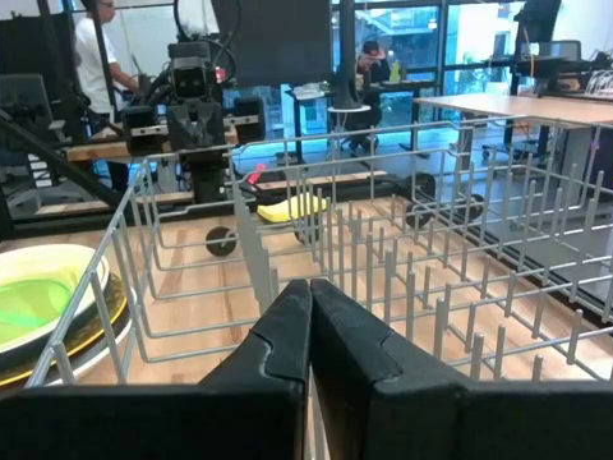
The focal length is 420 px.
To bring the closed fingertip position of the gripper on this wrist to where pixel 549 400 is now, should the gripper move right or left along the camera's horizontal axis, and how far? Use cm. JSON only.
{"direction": "right", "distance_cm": 1.7}

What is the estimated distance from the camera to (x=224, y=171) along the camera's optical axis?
0.733 meters

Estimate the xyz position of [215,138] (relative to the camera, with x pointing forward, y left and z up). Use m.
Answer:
(0.548, 0.122, 0.122)

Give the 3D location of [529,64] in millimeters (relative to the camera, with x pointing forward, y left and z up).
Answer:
(3739, -1953, 1454)

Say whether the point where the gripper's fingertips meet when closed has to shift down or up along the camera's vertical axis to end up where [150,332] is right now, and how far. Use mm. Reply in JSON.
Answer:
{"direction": "down", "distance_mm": 85}

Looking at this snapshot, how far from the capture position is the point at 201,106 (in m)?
0.546

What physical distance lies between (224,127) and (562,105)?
10.052 ft

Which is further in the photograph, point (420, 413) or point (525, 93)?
point (525, 93)

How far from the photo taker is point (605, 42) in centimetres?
371.3

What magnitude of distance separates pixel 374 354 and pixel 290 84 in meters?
4.933

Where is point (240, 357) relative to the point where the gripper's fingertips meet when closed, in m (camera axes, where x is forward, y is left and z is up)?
(-0.043, 0.015, -0.003)

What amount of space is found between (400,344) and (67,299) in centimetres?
40.8

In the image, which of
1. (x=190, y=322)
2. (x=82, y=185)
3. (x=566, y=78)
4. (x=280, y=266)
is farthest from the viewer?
(x=566, y=78)

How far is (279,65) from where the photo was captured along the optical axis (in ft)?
15.317

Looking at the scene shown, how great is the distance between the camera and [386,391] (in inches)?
2.25

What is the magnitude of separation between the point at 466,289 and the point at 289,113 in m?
4.523

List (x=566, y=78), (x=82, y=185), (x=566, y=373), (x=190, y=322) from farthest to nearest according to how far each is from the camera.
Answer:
(x=566, y=78) → (x=82, y=185) → (x=190, y=322) → (x=566, y=373)

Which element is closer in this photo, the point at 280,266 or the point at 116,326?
the point at 116,326

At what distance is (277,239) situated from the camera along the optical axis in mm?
645

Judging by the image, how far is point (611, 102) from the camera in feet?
9.494

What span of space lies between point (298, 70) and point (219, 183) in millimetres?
4317

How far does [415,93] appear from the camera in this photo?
4.550 m

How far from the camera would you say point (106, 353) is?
14.31 inches

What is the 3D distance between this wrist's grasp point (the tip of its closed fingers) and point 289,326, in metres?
0.033

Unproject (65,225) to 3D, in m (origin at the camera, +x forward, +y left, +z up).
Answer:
(0.706, 0.424, 0.008)

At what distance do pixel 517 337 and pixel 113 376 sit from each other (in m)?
0.373
